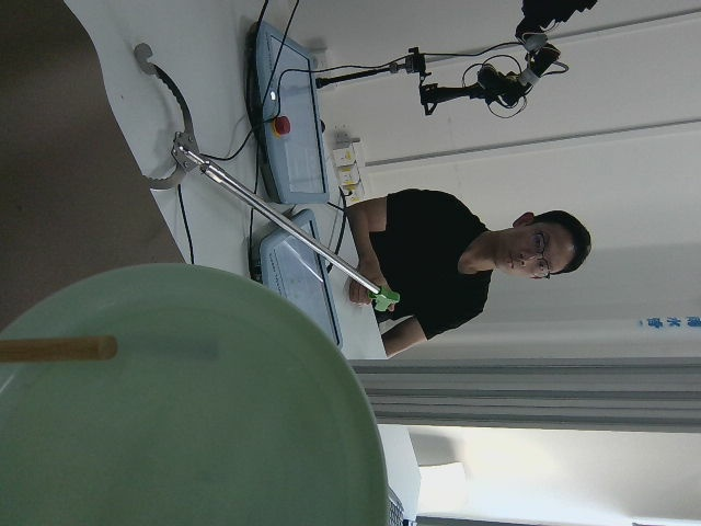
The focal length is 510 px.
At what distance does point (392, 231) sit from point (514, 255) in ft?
1.157

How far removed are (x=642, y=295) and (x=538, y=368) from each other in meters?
2.430

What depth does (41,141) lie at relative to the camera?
34.0 centimetres

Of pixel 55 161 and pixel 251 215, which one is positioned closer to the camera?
pixel 55 161

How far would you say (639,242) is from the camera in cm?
236.7

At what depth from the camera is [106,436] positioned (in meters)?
0.195

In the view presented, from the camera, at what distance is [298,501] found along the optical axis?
191 millimetres

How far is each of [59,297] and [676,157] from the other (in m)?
2.483

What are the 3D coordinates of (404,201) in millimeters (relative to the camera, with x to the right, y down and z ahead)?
(163, -192, 1526)

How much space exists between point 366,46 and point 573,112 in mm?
928

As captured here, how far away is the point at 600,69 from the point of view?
202.9 centimetres

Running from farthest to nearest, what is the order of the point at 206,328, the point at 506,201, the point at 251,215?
1. the point at 506,201
2. the point at 251,215
3. the point at 206,328

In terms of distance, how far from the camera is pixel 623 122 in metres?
2.112

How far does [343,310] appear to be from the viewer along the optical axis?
116.4cm

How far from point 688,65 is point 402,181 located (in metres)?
1.244

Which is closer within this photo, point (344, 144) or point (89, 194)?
point (89, 194)

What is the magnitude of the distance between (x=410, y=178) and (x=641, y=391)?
7.113 ft

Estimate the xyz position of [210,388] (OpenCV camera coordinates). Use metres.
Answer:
(-0.055, 0.049, 0.202)

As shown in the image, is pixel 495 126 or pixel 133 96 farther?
pixel 495 126

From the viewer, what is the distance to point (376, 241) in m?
1.523

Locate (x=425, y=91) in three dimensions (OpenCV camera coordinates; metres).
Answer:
(0.168, -0.390, 1.143)

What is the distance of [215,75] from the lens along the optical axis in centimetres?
73.5

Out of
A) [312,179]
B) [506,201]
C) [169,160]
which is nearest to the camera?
[169,160]
